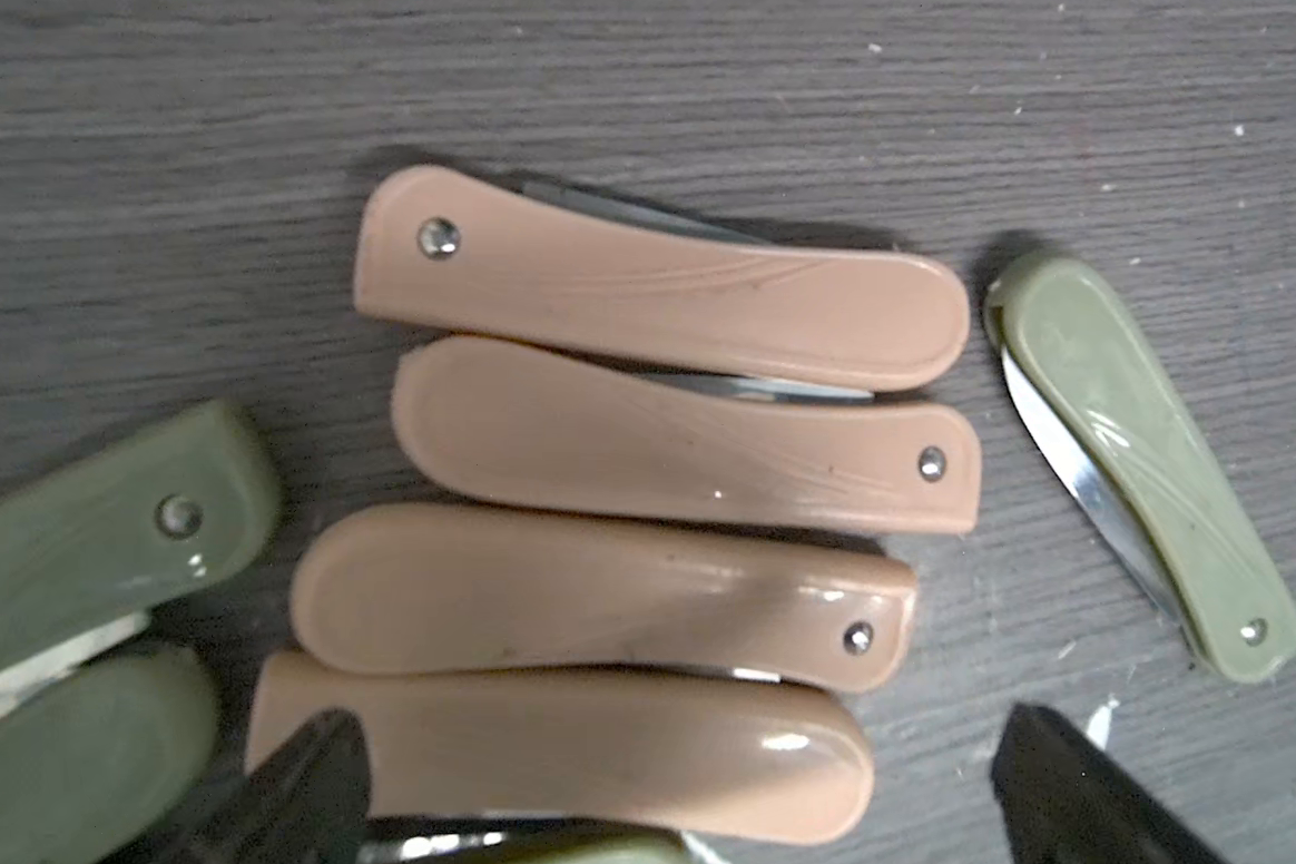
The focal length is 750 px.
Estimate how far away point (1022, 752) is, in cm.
9.1
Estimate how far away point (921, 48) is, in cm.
13.5
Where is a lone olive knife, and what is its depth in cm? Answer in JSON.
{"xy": [1142, 465], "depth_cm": 14.1}
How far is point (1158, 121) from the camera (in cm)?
14.9
